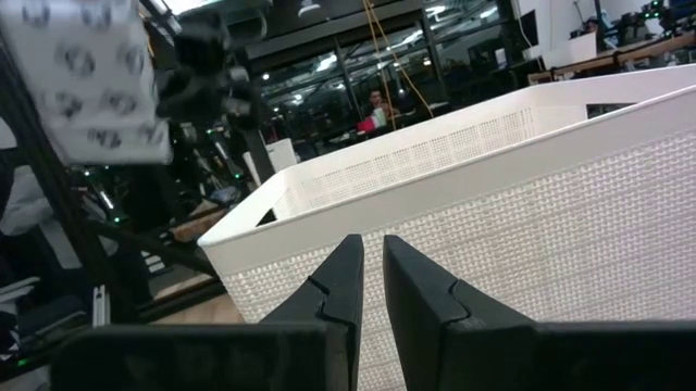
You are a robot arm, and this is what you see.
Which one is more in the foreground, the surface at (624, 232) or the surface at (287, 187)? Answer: the surface at (624, 232)
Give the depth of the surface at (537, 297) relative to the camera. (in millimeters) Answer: 226 mm
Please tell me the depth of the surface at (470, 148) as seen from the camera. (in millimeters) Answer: 473 mm
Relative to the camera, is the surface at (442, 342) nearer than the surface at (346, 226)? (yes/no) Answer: yes
